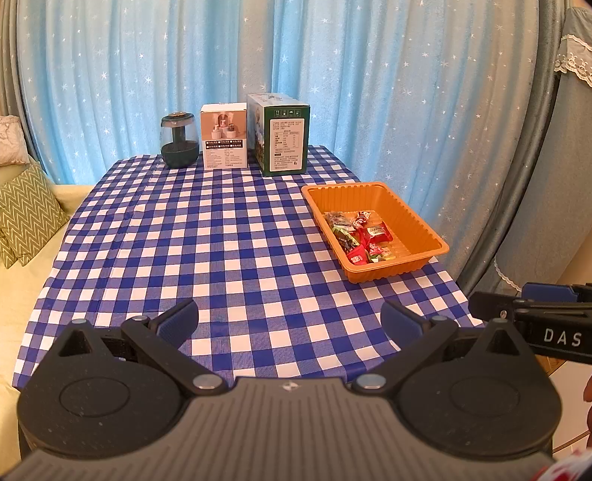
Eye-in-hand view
Q1. hey which is further back, the orange tray at <427, 236> or the spot at pixel <255, 312>
A1. The orange tray at <427, 236>

Q2. What's the camera-distance offset of the spot at pixel <180, 178> beyond the table at <230, 259>, in centimetres?
A2. 23.9 centimetres

Q3. How much distance separates the camera from the spot at pixel <386, 376>, in centimetres?
A3. 6.2 centimetres

Q4. Which is at a greater distance from the camera, the spot at pixel <222, 189> or the spot at pixel <433, 108>?
A4. The spot at pixel <433, 108>

Q5. i need the depth for the spot at pixel <51, 219>
Report lengths in centimetres.
A5. 95.2 centimetres

